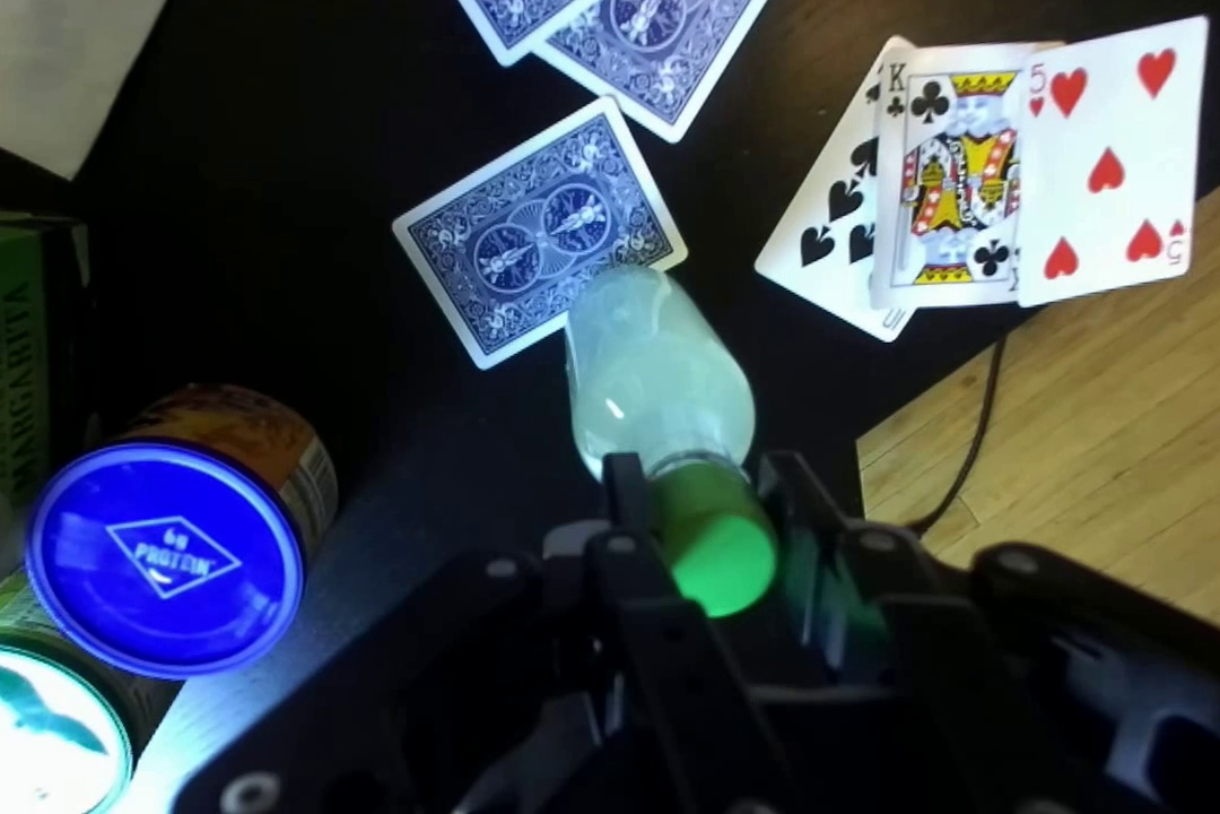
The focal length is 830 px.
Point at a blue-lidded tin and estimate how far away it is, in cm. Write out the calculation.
Pixel: (182, 518)
Endpoints: (124, 668), (232, 386)
Size in the image = √((232 - 124)² + (668 - 386)²) = 302 px
Physical size ≈ 10.2 cm
Distance = focal length × physical size / size in the image = 830 × 10.2 / 302 = 28.0 cm
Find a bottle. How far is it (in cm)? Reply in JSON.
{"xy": [664, 408], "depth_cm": 19.3}
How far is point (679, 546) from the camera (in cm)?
14.9
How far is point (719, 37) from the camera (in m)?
0.271
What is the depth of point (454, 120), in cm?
27.9
